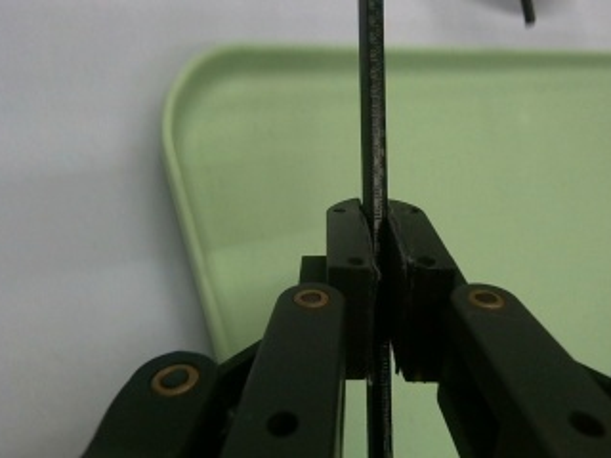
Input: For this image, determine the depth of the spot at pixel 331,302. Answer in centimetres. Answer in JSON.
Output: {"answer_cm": 7.3}
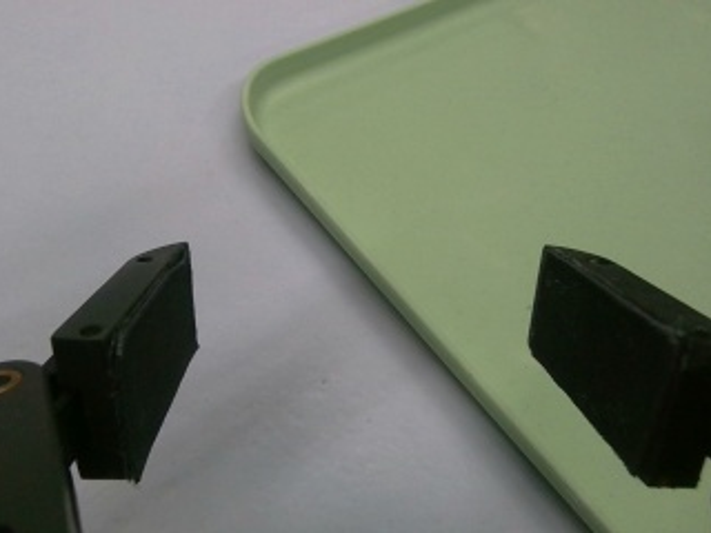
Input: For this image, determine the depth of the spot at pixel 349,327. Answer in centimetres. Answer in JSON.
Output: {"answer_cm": 16.6}
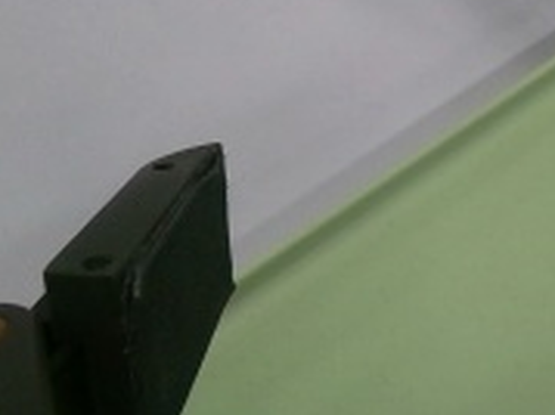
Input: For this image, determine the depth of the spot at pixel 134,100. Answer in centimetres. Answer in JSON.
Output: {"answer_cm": 20.7}
